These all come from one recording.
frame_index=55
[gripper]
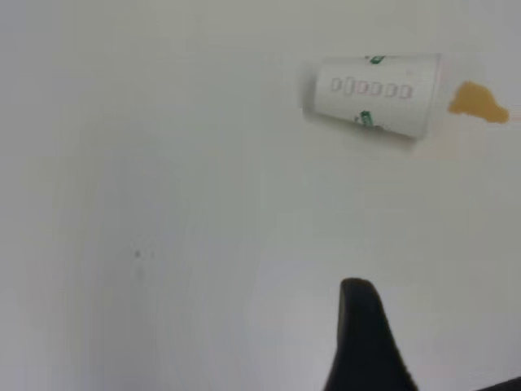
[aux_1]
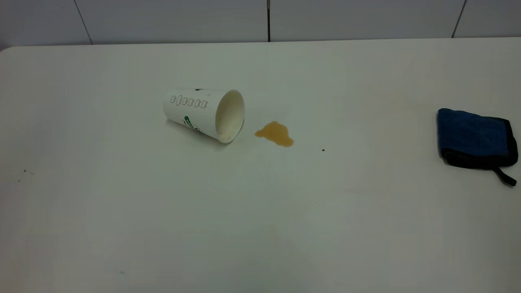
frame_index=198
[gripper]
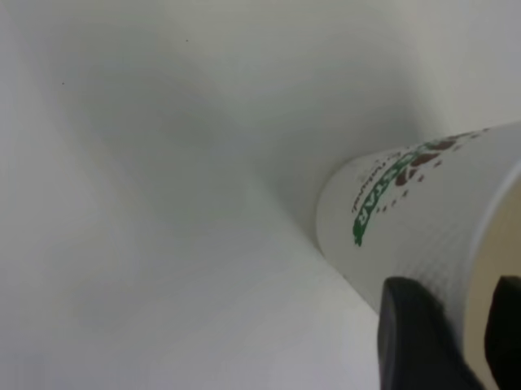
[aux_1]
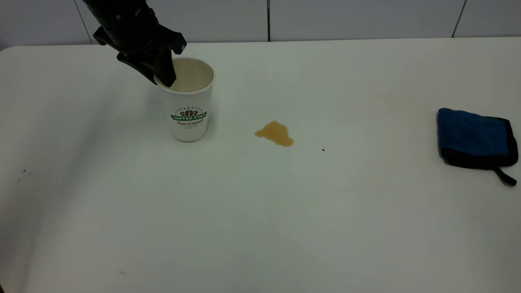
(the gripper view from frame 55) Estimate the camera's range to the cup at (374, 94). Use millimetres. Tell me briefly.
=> 498 mm or so.
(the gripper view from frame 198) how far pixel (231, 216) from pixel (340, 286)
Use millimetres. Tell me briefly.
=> The distance is about 66 mm.
